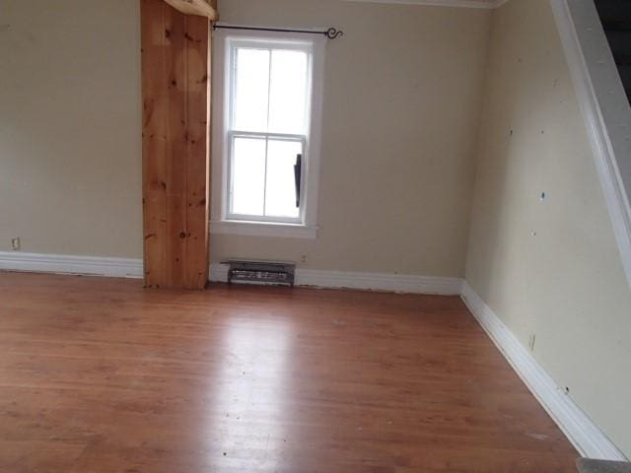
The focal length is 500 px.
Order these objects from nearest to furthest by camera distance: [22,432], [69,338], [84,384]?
[22,432]
[84,384]
[69,338]

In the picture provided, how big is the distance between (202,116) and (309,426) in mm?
2635

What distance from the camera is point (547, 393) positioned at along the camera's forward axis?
2590 mm

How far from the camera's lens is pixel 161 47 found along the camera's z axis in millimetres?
3920

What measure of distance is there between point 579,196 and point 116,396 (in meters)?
2.45

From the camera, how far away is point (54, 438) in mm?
2137

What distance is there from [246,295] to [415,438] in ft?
7.08

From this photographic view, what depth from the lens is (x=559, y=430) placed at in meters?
2.38

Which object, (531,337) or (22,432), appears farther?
(531,337)

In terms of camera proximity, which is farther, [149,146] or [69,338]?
[149,146]

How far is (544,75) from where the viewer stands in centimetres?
283

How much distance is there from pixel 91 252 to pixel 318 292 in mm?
2038

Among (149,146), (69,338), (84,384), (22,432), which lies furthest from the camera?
(149,146)

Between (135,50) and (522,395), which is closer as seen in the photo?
(522,395)

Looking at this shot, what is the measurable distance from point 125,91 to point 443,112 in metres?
2.63

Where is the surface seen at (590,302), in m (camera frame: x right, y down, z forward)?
(1.22, 0.29, 2.22)

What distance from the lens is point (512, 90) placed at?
342 cm

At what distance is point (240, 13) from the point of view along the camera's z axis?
4.00 metres

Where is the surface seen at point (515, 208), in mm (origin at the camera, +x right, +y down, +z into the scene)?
(1295, -182, 3248)

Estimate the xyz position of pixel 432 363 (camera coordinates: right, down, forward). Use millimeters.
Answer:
(713, 773, 3055)

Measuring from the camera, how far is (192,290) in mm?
4188

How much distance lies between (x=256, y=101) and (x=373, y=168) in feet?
3.70

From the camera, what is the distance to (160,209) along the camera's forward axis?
4148mm
